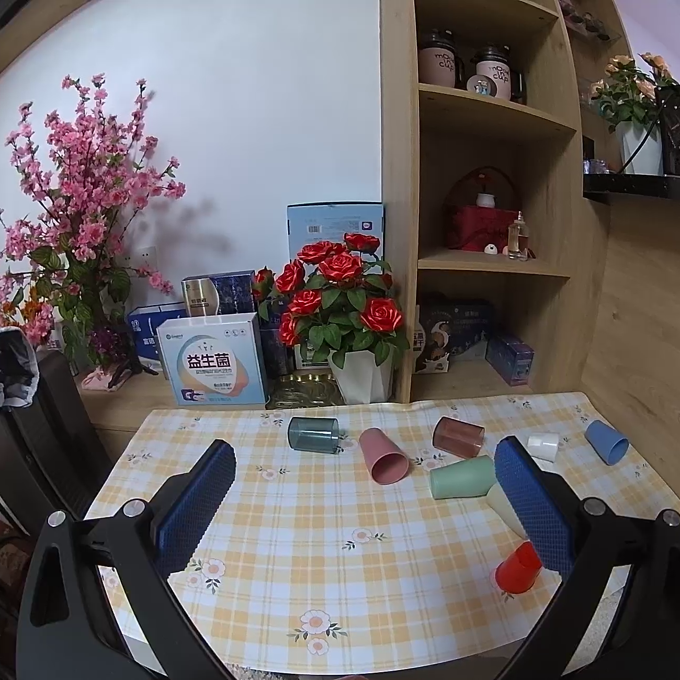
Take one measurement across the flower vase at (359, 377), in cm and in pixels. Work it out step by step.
Actual span ≈ 13.4 cm
Edges: (336, 380), (393, 374)
Apparent span = √((393 − 336)² + (380 − 374)²) = 57 px
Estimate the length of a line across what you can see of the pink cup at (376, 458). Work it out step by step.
Actual span ≈ 6.3 cm
Edges: (367, 467), (395, 444)
Apparent span = √((395 − 367)² + (467 − 444)²) = 36 px
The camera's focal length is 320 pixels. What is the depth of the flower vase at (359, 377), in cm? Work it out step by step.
Distance = focal length × actual span / apparent span = 320 × 13.4 / 57 = 75.2 cm
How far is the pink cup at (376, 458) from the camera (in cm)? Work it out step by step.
Distance = focal length × actual span / apparent span = 320 × 6.3 / 36 = 56.0 cm
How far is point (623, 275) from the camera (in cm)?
59.6
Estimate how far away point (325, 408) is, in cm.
76.4
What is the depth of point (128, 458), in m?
0.552
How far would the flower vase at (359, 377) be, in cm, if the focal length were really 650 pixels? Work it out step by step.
Distance = focal length × actual span / apparent span = 650 × 13.4 / 57 = 152.8 cm
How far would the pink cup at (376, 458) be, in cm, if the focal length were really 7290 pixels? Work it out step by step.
Distance = focal length × actual span / apparent span = 7290 × 6.3 / 36 = 1275.8 cm
